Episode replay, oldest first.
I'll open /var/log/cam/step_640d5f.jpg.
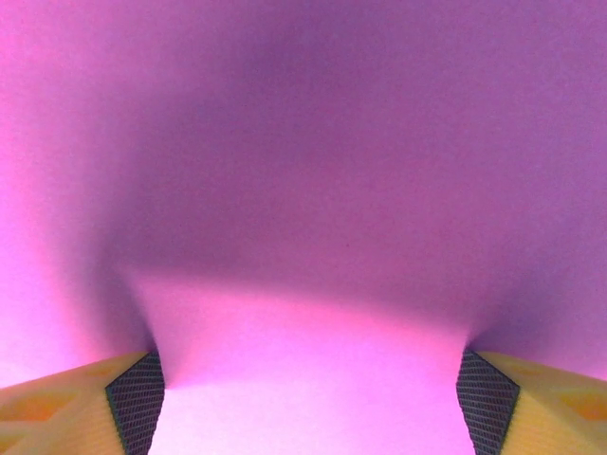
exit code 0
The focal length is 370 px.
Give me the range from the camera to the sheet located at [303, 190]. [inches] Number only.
2.9

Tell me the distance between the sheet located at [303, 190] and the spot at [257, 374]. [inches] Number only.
2.0

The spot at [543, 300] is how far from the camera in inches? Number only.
3.3

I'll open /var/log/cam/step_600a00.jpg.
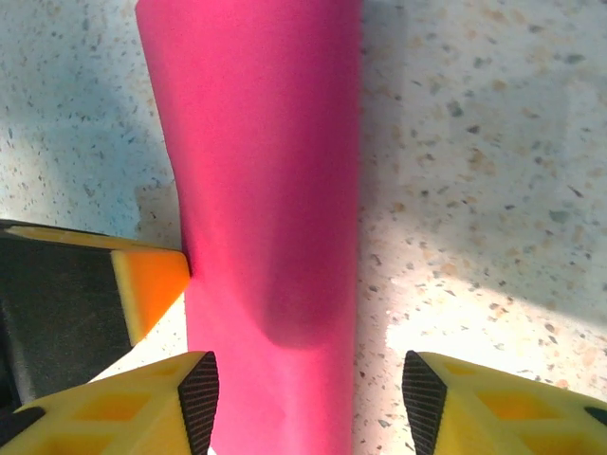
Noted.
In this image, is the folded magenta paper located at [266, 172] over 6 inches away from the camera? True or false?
False

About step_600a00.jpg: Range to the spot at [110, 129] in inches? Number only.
6.5

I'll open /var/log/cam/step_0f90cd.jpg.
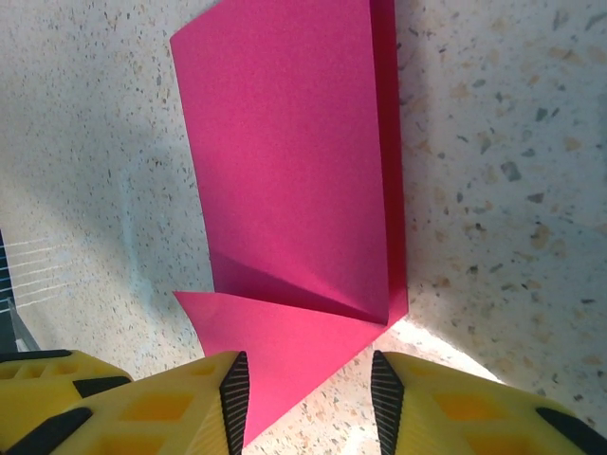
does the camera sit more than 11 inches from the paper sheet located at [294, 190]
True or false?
False

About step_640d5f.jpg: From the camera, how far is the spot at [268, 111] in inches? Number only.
2.7

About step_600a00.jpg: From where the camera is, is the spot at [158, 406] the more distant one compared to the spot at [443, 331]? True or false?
False

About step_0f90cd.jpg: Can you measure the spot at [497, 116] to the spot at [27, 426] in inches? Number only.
7.9

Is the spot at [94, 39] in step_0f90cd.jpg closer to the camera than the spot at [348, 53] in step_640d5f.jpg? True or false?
False

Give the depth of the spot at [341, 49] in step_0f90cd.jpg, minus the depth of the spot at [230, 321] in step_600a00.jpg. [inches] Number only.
-1.7

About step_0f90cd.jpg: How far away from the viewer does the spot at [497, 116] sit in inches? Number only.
3.2

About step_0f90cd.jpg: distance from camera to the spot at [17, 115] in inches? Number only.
13.6

